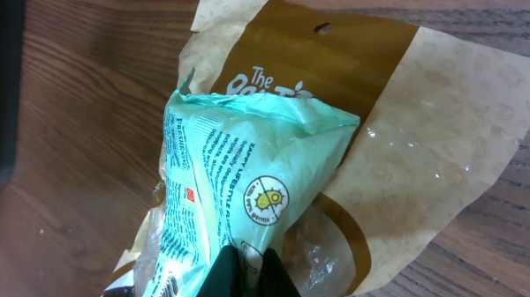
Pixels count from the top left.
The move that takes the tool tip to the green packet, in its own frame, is 0.1 cm left, 3.9 cm up and 0.8 cm forward.
